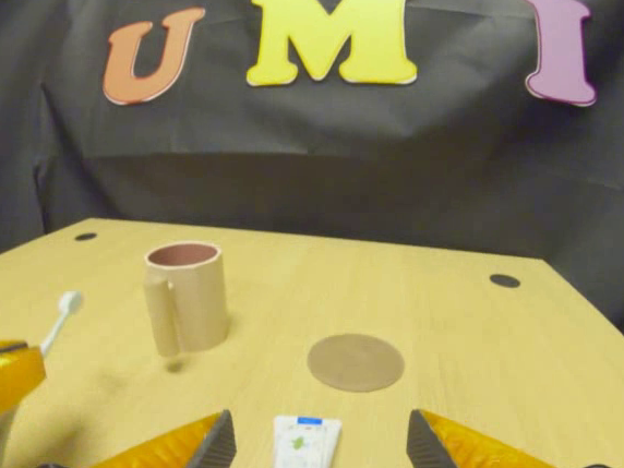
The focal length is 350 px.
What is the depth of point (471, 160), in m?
0.583
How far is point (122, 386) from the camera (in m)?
0.258
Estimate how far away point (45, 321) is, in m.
0.336
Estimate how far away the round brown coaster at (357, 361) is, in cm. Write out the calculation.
Actual size ≈ 9.2 cm
Edge pixels: (308, 362), (404, 362)
Size in the image = 404 − 308 = 96 px
Depth = focal length × actual size / size in the image = 350 × 9.2 / 96 = 33.5 cm
